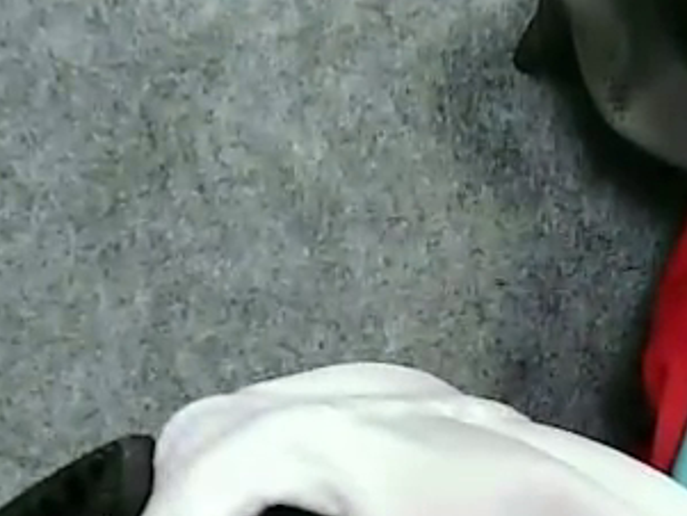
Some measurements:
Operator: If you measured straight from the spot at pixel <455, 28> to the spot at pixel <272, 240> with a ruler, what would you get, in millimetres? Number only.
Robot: 52
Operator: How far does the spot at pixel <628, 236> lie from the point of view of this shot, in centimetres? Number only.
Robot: 20.4
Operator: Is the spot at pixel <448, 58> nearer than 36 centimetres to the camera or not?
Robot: yep
